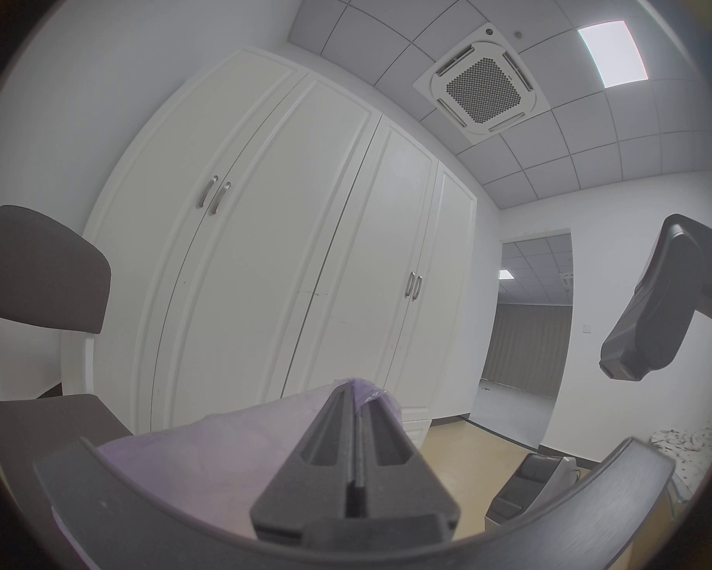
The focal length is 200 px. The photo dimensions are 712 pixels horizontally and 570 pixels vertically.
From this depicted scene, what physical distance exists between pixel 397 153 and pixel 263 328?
92.1 cm

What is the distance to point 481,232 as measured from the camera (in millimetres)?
2226

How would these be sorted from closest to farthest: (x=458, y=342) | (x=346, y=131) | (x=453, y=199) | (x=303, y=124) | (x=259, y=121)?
1. (x=259, y=121)
2. (x=303, y=124)
3. (x=346, y=131)
4. (x=453, y=199)
5. (x=458, y=342)

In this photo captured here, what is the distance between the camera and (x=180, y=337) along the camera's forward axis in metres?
0.44

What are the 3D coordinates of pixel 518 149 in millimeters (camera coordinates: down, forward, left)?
(-1478, 1553, -1786)

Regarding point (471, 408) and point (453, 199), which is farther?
point (471, 408)

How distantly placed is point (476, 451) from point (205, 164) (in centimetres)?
251.9

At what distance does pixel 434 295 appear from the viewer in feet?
2.96

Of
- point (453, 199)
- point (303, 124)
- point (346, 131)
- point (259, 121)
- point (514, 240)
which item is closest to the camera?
point (259, 121)

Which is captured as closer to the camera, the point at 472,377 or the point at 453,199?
the point at 453,199

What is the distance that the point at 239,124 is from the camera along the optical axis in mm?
508

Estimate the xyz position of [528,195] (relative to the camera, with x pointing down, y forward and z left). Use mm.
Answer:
(-1200, 2045, -2320)

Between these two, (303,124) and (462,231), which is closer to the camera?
(303,124)

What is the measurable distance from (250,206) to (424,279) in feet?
2.43

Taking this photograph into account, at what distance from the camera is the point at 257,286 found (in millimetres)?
554

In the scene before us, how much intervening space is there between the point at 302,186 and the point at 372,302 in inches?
18.78

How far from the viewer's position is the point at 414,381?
84.6 centimetres

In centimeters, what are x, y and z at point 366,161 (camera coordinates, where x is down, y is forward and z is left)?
(-50.6, 74.2, -4.5)

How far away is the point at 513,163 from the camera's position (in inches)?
69.03

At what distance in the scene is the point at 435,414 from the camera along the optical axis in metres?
1.73

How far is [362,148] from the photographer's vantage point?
735 millimetres

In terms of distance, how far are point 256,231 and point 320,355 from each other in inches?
17.39

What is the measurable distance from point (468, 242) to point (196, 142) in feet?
4.37
